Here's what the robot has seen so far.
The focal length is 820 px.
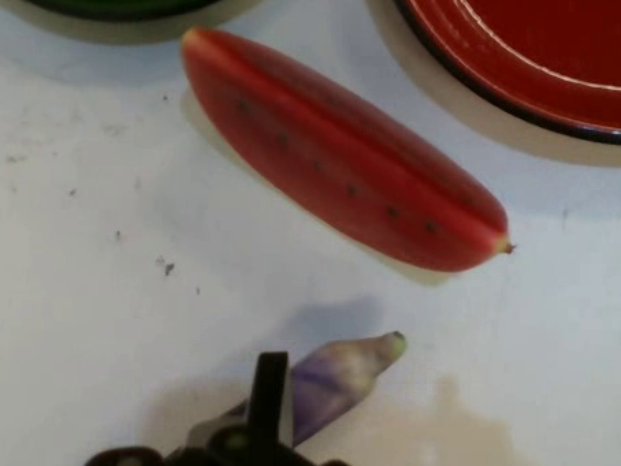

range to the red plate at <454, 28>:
37.4 centimeters
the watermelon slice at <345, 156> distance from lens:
32.1 centimeters
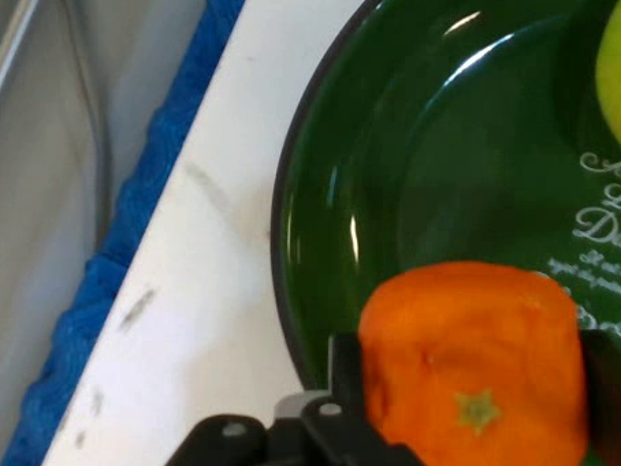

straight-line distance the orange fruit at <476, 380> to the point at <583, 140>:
14.4 centimeters
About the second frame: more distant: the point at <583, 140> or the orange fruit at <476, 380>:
the point at <583, 140>
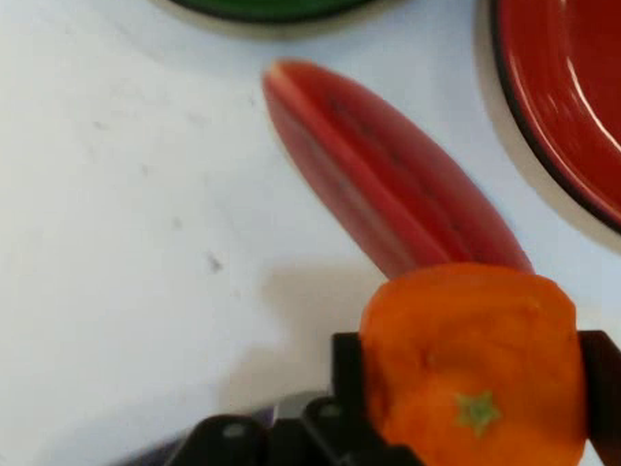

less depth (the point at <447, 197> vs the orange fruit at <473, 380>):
the orange fruit at <473, 380>
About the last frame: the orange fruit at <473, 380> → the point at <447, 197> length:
17.1 centimeters
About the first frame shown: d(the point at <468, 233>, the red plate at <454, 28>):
11.5 centimeters
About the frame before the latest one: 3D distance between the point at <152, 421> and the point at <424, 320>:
17.5 centimeters
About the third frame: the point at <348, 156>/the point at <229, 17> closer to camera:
the point at <348, 156>
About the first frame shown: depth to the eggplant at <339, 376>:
35.1 centimeters
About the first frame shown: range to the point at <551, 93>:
36.9 centimeters
